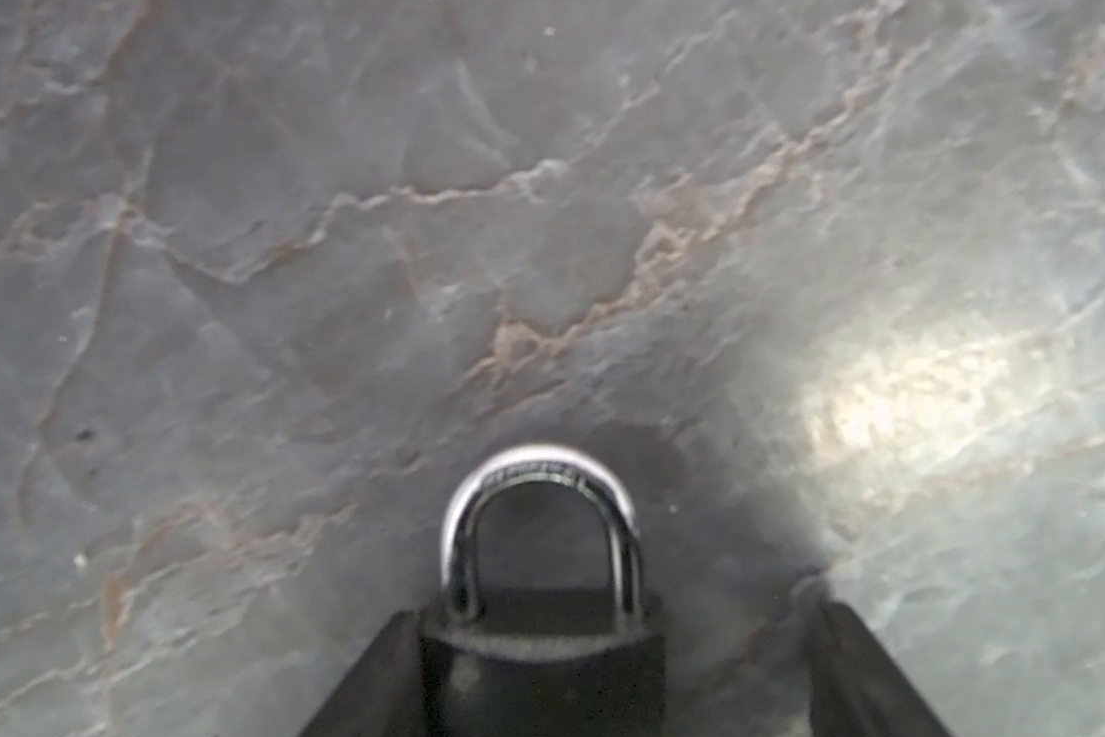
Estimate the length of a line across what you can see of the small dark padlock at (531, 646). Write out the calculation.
Physical size ≈ 3.1 cm
Edges: (423, 647), (663, 645)
Apparent size = √((663 - 423)² + (647 - 645)²) = 240 px
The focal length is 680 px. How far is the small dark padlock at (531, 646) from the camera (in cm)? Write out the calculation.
Depth = focal length × physical size / apparent size = 680 × 3.1 / 240 = 8.8 cm
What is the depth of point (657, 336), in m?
0.09
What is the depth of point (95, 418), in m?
0.09
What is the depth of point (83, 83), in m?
0.09
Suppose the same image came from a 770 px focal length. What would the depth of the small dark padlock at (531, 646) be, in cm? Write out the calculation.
Depth = focal length × physical size / apparent size = 770 × 3.1 / 240 = 9.9 cm
